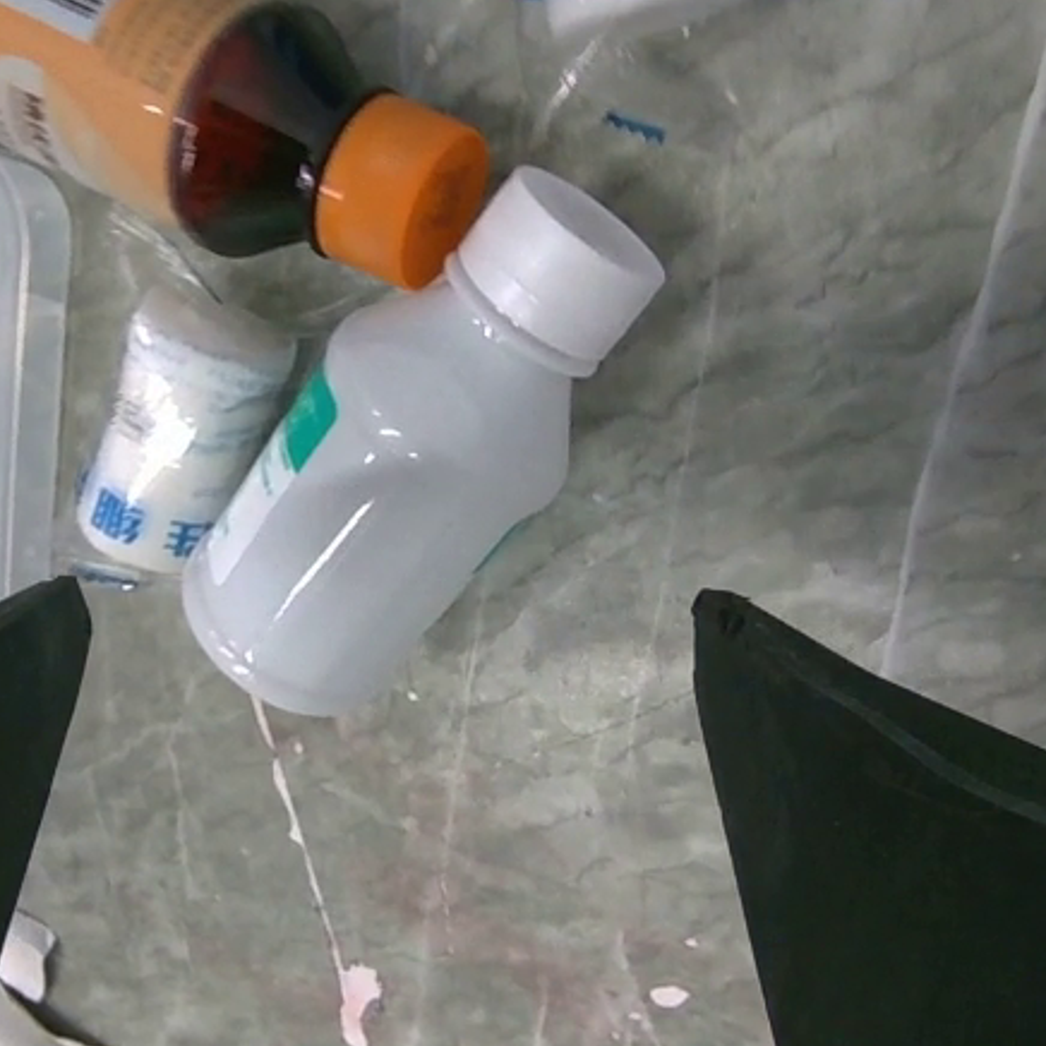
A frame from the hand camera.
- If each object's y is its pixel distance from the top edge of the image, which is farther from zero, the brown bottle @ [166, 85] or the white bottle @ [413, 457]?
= the white bottle
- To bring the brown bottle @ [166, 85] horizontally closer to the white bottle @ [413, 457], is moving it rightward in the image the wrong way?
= no
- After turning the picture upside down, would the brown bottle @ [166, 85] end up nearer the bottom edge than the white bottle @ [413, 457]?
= yes
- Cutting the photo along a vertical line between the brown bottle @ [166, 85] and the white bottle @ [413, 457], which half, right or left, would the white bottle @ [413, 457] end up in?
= right
